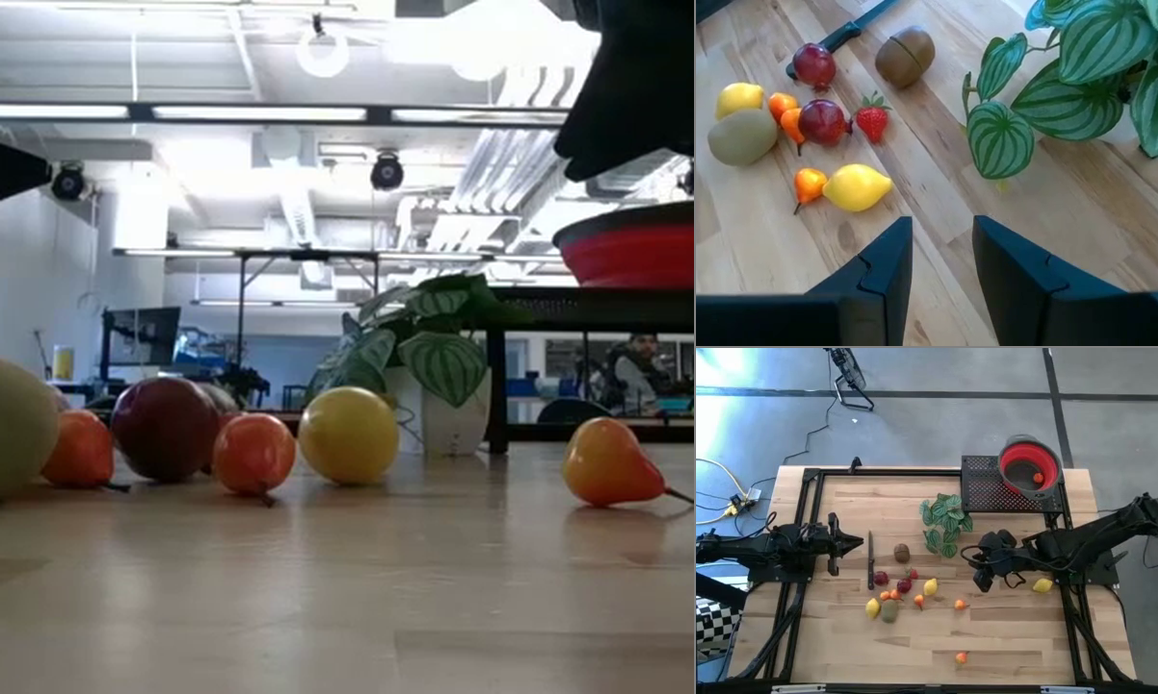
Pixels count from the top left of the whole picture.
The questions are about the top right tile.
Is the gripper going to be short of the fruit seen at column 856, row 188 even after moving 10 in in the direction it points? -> no
